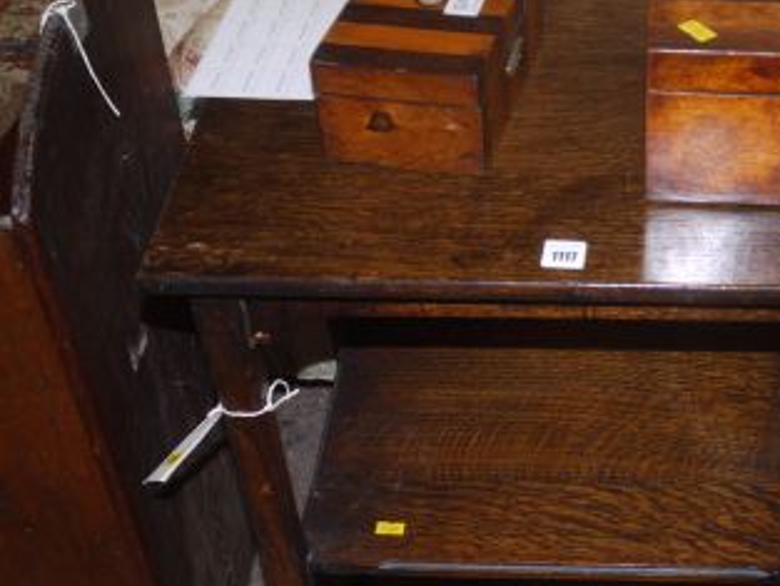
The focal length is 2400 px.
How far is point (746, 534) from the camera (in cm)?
196.8
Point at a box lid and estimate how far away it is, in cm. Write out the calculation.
Location: (414, 48)
Opposite edges: (312, 58), (517, 36)
Apparent span = √((517 − 312)² + (58 − 36)²) = 206 px
Physical span ≈ 15.0 cm
Depth = focal length × physical span ÷ apparent span = 2400 × 15.0 ÷ 206 = 174.8 cm
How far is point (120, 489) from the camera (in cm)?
199.6
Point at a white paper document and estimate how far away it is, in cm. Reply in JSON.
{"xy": [265, 46], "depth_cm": 192.9}
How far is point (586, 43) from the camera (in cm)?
191.9
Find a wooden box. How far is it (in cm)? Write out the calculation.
Location: (422, 78)
Opposite edges: (320, 113), (537, 41)
Apparent span = √((537 − 320)² + (113 − 41)²) = 229 px
Physical span ≈ 16.7 cm
Depth = focal length × physical span ÷ apparent span = 2400 × 16.7 ÷ 229 = 175.0 cm
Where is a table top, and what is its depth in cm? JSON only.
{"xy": [584, 195], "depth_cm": 175.7}
